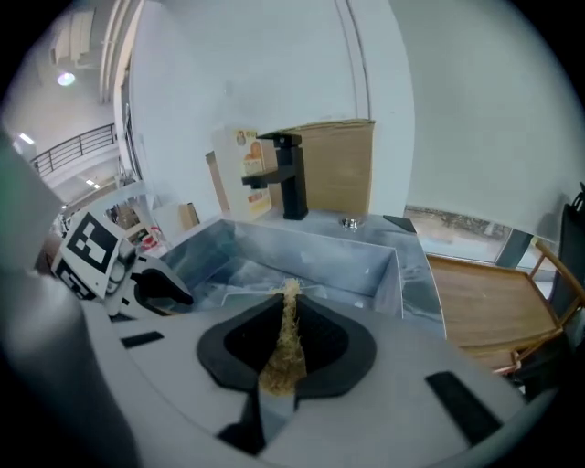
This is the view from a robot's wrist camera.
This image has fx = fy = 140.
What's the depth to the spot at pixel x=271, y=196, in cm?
It's 36.9 cm away.
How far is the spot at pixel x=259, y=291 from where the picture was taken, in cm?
Around 30.2 cm.
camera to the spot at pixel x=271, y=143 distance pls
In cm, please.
I'd say 33.1 cm.
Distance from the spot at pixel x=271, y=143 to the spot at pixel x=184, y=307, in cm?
About 46.7 cm, straight-line.
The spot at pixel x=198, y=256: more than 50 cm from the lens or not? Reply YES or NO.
NO
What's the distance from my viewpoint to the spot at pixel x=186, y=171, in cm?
Maybe 64.9 cm.
